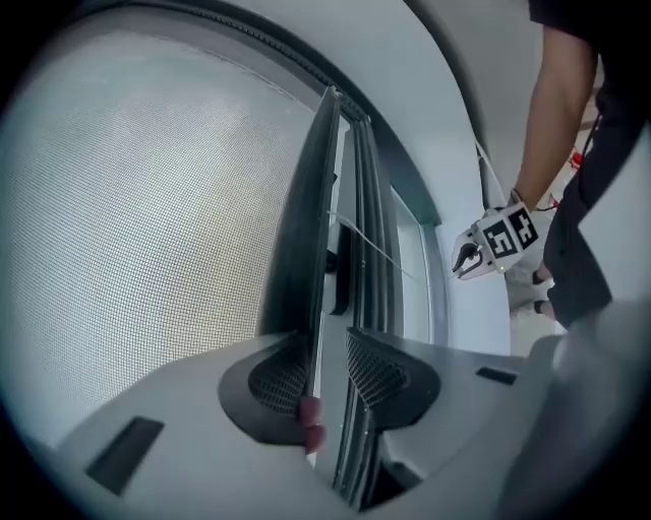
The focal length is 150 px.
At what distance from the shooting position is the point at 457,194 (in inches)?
21.76

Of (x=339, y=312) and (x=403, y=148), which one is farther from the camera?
(x=403, y=148)

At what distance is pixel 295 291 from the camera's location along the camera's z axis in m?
0.105

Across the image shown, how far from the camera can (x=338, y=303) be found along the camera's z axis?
0.546ft

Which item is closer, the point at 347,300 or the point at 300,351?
the point at 300,351

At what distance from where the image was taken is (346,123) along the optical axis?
1.030ft

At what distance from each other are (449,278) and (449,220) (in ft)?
1.048

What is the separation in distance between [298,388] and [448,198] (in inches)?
33.90

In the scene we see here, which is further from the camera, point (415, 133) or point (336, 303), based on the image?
point (415, 133)

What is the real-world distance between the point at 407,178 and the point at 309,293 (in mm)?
661

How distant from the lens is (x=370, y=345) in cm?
7.2

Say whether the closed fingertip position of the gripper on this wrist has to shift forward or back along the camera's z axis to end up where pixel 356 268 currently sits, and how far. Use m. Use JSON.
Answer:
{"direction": "forward", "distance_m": 0.073}

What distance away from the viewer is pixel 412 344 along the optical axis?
2.37 inches

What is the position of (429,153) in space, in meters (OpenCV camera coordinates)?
(0.370, -0.371, 0.426)

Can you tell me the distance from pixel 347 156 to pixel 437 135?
1.250 ft

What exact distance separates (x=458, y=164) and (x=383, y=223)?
57.4 centimetres

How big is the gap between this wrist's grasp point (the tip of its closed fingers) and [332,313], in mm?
58

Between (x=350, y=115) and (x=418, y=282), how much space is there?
0.692 m

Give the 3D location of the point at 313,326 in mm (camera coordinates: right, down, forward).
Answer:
(-9, 49, 103)

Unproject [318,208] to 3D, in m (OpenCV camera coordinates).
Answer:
(-0.006, -0.041, 0.125)

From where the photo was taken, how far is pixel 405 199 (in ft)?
2.131

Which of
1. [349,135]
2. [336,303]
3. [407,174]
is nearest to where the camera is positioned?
[336,303]

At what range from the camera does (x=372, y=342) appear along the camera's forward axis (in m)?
0.073

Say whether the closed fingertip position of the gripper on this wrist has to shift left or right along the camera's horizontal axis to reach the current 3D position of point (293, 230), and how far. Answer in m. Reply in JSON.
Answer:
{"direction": "left", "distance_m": 0.032}

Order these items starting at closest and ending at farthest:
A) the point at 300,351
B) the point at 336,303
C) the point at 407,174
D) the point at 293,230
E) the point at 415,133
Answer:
1. the point at 300,351
2. the point at 293,230
3. the point at 336,303
4. the point at 415,133
5. the point at 407,174

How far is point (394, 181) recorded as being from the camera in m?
0.574

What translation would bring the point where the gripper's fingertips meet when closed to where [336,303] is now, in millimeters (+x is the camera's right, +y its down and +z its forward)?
(3, -3, 55)
